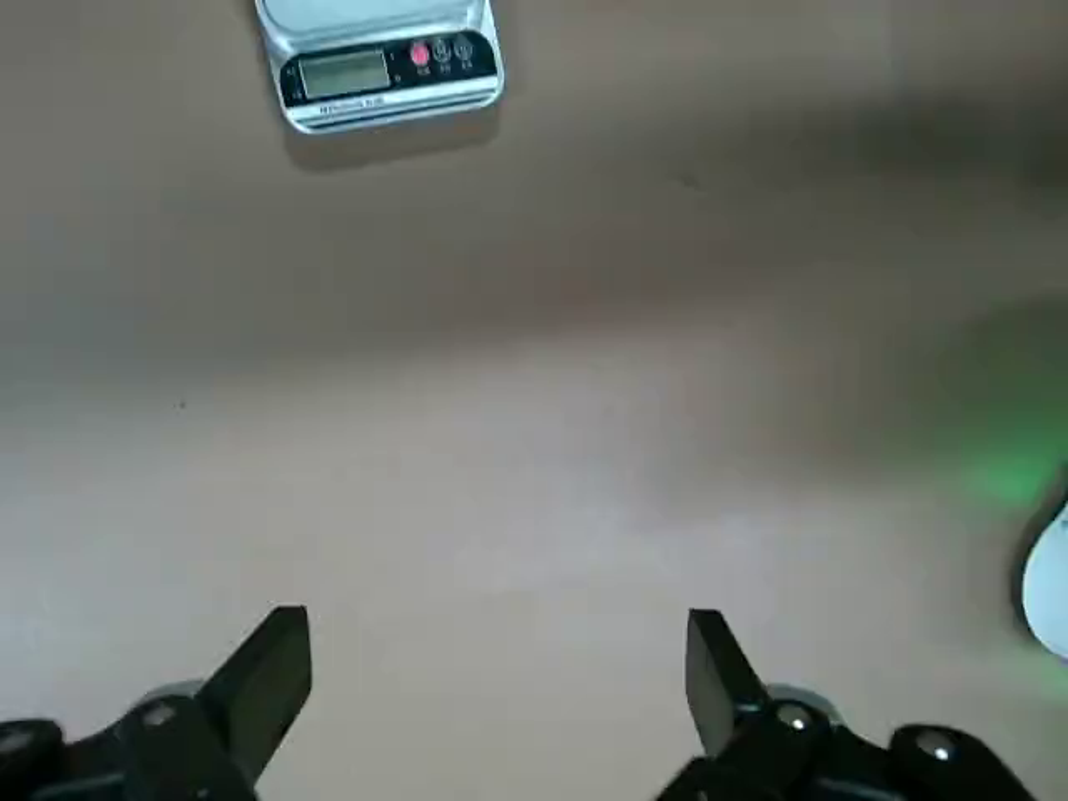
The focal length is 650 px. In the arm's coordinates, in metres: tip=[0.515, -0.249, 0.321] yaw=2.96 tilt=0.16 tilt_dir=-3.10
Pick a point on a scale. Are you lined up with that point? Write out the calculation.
Scale: pixel (379, 57)
Going straight down, the gripper lands at: (466, 439)
Offset right in the picture ≈ -0.054 m
Offset up in the picture ≈ 0.254 m
Picture right, in the arm's axes = (cos(yaw), sin(yaw)) = (cos(2.96), sin(2.96)) = (-0.984, 0.181)
Picture up, in the arm's axes = (-sin(yaw), cos(yaw)) = (-0.181, -0.984)
Move = offset right × picture right + offset up × picture up = -0.054 × (-0.984, 0.181) + 0.254 × (-0.181, -0.984) = (0.007, -0.260) m
New position = tip + move = (0.515, -0.249) + (0.007, -0.260) = (0.522, -0.509) m
Length of the move = √(0.007² + (-0.260)²) = 0.260 m
Lined up (within 0.02 m)? 0.260 ≥ 0.02, so no
